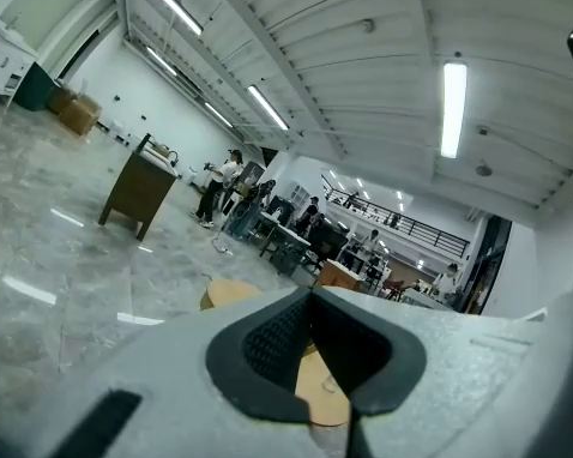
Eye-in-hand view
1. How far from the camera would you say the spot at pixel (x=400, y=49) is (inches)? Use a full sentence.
The depth of the spot at pixel (x=400, y=49) is 37.9 in.
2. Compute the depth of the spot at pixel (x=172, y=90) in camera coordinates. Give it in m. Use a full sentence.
The camera is separated from the spot at pixel (x=172, y=90) by 3.763 m.
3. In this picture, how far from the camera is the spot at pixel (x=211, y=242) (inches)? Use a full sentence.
From the viewpoint of this photo, the spot at pixel (x=211, y=242) is 113.6 in away.
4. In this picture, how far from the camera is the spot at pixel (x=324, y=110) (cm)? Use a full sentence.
The distance between the lens and the spot at pixel (x=324, y=110) is 264.5 cm.
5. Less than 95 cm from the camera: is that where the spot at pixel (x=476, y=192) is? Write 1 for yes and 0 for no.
0
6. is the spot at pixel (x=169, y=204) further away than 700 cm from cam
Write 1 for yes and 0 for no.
0
